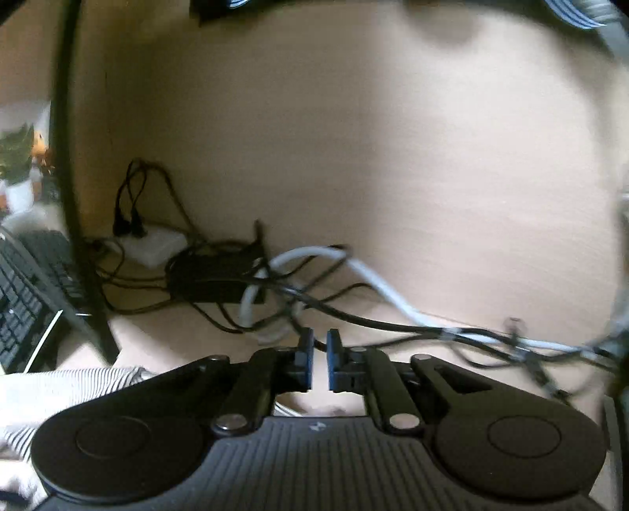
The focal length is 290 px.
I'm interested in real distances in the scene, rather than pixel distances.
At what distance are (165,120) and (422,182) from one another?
299mm

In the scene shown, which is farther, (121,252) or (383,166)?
(121,252)

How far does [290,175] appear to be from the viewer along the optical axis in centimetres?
26.4

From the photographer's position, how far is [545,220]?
18.3cm

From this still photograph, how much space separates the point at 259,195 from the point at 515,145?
240mm

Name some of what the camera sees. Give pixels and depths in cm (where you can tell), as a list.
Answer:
- black power brick [212, 279]: 28.4 cm
- sweater [59, 386]

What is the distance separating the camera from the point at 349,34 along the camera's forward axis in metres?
0.18

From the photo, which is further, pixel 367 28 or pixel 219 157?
pixel 219 157

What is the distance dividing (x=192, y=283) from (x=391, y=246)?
0.20 meters

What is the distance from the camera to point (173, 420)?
0.05 meters

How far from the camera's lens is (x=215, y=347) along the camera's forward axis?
25.0 centimetres

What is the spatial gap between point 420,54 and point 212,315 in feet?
0.98

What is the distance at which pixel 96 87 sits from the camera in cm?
28.9

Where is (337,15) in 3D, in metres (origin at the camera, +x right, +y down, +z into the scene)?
(0.014, -0.201, 0.171)

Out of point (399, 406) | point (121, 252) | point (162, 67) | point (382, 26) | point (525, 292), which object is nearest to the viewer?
point (399, 406)

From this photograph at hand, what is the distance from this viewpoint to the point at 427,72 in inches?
6.77

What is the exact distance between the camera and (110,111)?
0.31 m

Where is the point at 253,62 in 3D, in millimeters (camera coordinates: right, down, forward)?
(-61, -188, 218)
